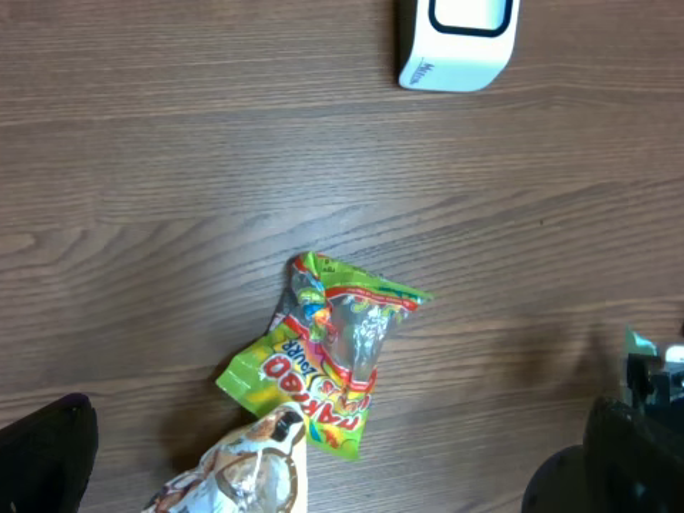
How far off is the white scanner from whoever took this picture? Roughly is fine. Approximately 37 cm.
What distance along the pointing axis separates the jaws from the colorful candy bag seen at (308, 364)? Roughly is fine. Approximately 22 cm.
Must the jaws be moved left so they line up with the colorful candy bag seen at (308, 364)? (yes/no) Yes.
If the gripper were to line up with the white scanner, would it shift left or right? Right.
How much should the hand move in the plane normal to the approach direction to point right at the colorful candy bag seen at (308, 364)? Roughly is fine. 2 cm left and 17 cm down.
